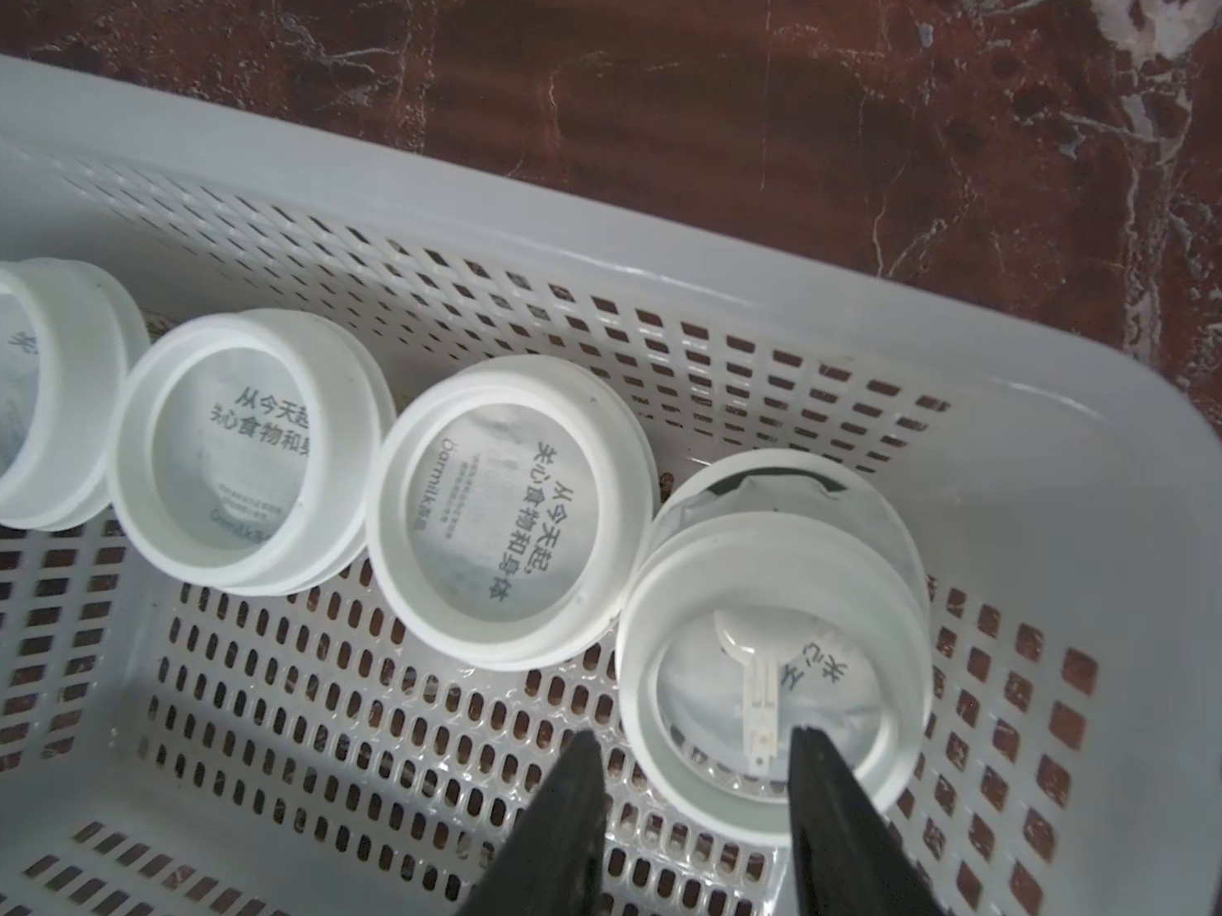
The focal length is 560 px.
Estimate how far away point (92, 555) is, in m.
0.218
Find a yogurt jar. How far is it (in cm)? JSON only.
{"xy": [774, 632], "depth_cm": 12.6}
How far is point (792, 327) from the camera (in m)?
0.107
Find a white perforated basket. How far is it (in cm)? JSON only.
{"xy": [198, 763], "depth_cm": 22.7}
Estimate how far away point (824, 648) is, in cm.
12.7
